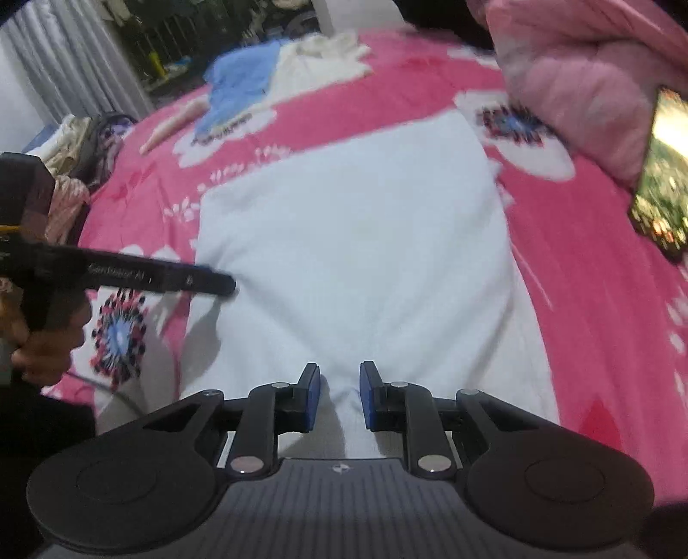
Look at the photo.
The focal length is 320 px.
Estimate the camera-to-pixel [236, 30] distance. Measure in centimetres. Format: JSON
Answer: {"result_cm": 197}
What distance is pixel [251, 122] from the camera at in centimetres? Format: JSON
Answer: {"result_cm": 47}
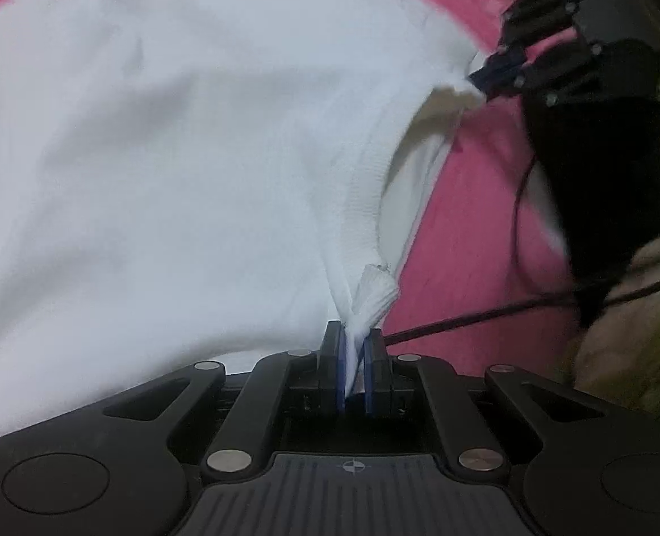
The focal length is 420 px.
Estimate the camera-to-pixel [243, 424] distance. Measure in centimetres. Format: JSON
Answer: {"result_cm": 7}
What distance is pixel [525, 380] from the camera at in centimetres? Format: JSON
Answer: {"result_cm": 9}
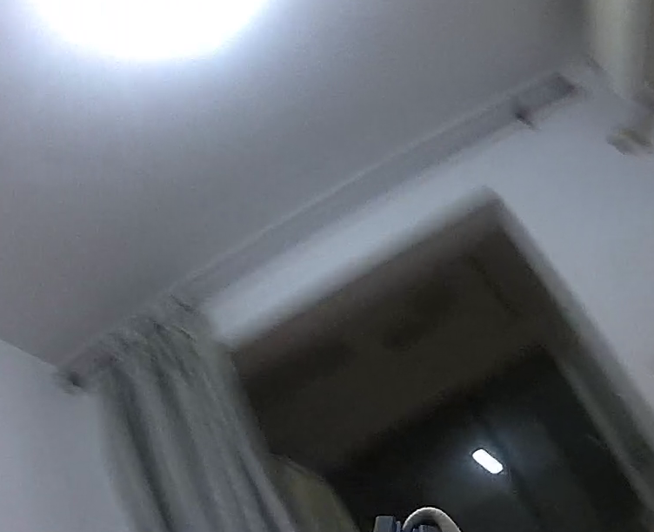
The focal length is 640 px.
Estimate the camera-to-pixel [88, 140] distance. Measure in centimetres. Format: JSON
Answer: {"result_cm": 180}
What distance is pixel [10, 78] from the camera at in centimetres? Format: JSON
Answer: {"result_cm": 153}
